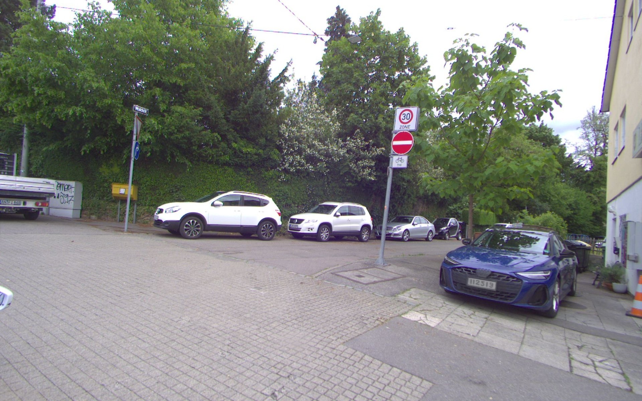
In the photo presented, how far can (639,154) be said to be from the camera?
24.2 feet

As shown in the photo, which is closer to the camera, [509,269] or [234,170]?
[509,269]

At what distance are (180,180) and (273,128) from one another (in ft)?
14.2

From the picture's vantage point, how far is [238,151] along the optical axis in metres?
13.5

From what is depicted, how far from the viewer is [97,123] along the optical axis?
1186 cm

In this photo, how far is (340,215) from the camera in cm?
1380

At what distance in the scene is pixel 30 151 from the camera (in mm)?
13824

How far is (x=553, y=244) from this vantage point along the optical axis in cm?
649

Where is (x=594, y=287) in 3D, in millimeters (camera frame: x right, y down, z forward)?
(8190, 2254, 9921)

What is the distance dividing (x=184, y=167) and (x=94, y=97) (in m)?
3.67

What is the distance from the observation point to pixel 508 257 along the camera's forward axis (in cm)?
572

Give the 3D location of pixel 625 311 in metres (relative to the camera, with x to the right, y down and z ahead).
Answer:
(6.21, 2.01, 6.75)

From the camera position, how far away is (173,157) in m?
13.6

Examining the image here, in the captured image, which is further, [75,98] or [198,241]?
[75,98]

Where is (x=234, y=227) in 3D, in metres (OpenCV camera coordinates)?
(-2.91, 0.57, 10.94)

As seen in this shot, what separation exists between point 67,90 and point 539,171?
607 inches

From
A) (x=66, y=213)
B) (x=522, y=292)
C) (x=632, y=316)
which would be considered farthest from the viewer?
(x=66, y=213)

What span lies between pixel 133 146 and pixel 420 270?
9.45 m

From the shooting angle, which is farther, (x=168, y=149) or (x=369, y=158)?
(x=369, y=158)

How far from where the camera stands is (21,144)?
14.2 m

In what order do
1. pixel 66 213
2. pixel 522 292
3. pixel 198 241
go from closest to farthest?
pixel 522 292, pixel 198 241, pixel 66 213

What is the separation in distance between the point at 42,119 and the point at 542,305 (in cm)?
1465

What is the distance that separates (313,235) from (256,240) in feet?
7.56
